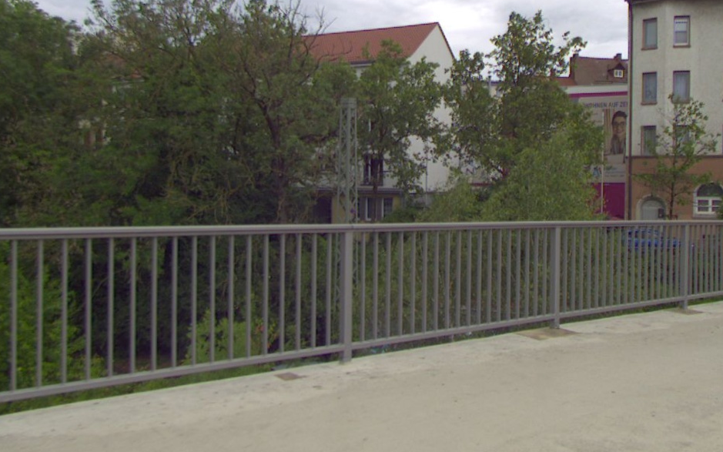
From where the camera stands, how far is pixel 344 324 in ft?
76.9

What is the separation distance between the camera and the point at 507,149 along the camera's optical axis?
3389 centimetres

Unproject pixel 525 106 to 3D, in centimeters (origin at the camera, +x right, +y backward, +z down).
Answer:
(800, -3694, -562)

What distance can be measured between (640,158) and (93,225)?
104 ft

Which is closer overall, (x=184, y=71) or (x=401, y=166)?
(x=184, y=71)

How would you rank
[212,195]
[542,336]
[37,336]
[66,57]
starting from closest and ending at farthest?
[542,336], [37,336], [212,195], [66,57]

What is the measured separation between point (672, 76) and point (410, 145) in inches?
649

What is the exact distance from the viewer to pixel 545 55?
122 feet

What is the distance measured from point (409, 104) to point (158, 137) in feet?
40.0

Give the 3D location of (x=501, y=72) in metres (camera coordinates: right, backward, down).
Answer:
(7.08, -38.04, -7.42)

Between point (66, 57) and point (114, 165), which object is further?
point (66, 57)

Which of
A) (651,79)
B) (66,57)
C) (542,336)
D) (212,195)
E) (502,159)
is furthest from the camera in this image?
(651,79)

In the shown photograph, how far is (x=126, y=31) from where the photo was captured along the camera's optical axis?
32.3 m

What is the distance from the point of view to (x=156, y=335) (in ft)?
118

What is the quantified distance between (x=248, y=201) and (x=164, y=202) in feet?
21.7

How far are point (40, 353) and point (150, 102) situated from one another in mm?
10882

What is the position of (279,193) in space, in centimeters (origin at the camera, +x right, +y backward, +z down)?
(-381, -3555, -146)

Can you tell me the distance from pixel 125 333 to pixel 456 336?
2184 centimetres

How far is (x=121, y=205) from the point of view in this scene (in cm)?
3672

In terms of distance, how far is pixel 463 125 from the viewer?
36.9 m

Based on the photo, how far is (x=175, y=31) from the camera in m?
34.7

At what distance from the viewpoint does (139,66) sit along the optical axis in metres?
35.6

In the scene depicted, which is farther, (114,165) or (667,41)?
(667,41)
